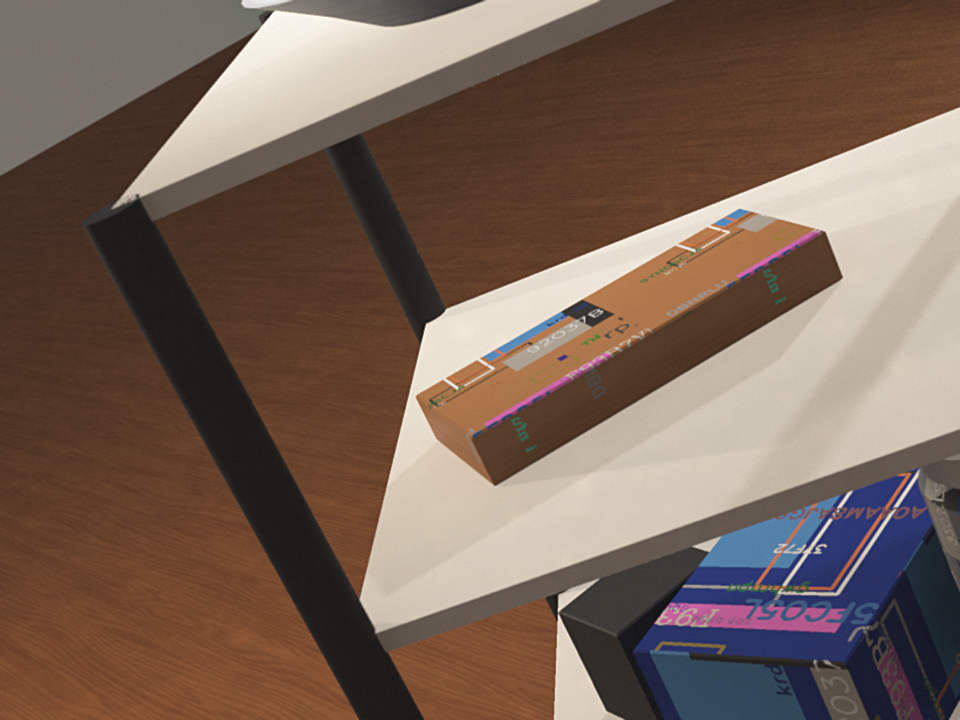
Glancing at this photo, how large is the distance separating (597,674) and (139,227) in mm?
311

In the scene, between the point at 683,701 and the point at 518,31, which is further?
the point at 683,701

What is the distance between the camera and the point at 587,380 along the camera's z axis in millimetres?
570

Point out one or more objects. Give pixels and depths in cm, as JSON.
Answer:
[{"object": "box", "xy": [626, 341], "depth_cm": 57.6}]

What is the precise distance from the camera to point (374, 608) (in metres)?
0.53

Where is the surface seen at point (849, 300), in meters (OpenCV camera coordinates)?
(0.128, -0.021, 0.578)

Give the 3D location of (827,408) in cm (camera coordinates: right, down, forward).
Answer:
(10.7, 1.5, 51.6)

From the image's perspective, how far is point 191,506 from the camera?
2.00 metres

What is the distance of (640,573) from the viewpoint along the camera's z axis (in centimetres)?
67.6

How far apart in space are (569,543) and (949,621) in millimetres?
176

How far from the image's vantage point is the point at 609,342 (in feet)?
1.91

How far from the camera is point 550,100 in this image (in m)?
3.02

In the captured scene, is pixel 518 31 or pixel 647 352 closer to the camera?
pixel 518 31

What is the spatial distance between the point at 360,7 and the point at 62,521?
1743mm

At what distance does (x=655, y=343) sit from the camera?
1.889ft

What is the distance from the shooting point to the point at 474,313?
0.73 meters

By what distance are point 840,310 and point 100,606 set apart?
55.57 inches

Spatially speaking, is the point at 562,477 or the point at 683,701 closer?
the point at 562,477
